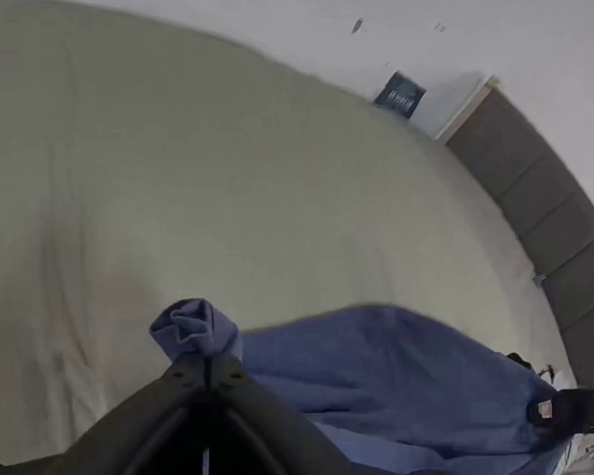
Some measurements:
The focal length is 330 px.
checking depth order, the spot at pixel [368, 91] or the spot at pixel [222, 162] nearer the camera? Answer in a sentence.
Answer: Of the two, the spot at pixel [368, 91] and the spot at pixel [222, 162], the one nearest the camera is the spot at pixel [222, 162].
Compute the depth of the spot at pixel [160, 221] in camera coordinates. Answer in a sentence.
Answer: The distance between the lens and the spot at pixel [160, 221] is 12.4 inches.
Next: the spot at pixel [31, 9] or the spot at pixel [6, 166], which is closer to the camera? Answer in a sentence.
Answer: Of the spot at pixel [31, 9] and the spot at pixel [6, 166], the camera is closer to the spot at pixel [6, 166].
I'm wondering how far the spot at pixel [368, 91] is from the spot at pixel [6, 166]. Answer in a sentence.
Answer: Measured point to point, the spot at pixel [6, 166] and the spot at pixel [368, 91] are 43.7 inches apart.
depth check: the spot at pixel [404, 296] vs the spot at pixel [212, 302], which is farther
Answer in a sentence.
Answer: For the spot at pixel [404, 296] versus the spot at pixel [212, 302], the deeper object is the spot at pixel [404, 296].
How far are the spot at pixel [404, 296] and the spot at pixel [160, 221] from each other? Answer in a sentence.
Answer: Going straight from the spot at pixel [404, 296] to the spot at pixel [160, 221] covers 14.2 inches.
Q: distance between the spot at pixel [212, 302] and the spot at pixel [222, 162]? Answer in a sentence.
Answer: The real-world distance between the spot at pixel [212, 302] and the spot at pixel [222, 162] is approximately 8.2 inches.
